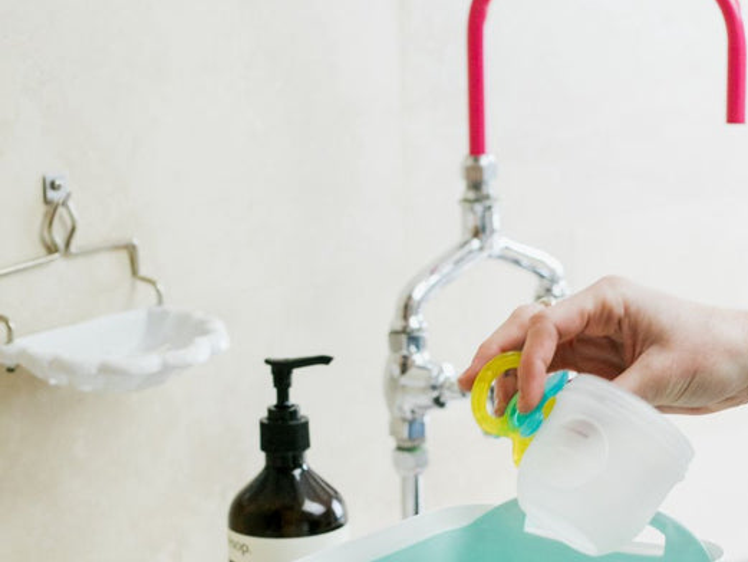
camera depth of the chrome faucet at (480, 201) = 1.49 meters
camera depth of the clear plastic detergent cup = 1.18 meters
camera depth of pixel (266, 23) = 1.49 meters
camera depth of the soap dispenser bottle at (283, 490) = 1.39 meters
